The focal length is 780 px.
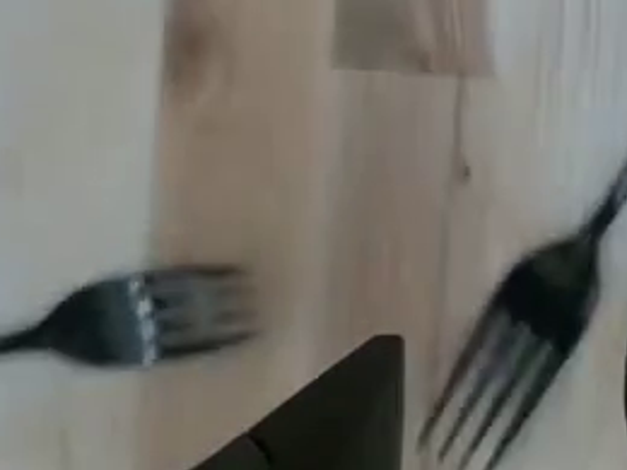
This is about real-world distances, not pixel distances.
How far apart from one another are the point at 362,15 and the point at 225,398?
0.105 meters

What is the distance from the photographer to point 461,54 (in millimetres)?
194

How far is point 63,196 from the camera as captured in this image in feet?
0.724

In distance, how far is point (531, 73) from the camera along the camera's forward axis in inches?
7.49

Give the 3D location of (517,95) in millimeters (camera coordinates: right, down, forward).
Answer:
(51, -35, 191)

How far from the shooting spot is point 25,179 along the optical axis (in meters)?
0.223

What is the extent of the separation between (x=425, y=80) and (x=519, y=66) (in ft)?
0.078

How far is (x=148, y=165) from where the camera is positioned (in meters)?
0.215

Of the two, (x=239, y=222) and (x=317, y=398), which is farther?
(x=239, y=222)

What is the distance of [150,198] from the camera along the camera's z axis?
215 millimetres

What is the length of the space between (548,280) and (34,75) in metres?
0.145

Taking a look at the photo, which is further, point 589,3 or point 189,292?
point 189,292

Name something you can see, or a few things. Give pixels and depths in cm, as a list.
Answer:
- dark fork (553,290): 19.0 cm

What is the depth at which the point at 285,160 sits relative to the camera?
0.676ft

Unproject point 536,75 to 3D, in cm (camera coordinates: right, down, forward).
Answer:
(5.6, -4.0, 19.0)

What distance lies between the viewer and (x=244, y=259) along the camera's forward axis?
0.687 feet

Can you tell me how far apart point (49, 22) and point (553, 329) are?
154 mm

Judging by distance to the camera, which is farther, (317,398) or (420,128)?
(420,128)
